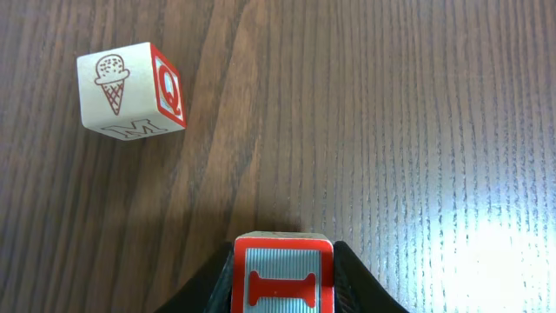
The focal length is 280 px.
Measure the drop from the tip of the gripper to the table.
The tips are 29 mm up.
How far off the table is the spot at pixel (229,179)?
Its height is 0 mm.
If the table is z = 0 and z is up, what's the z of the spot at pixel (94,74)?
It's 30 mm up.
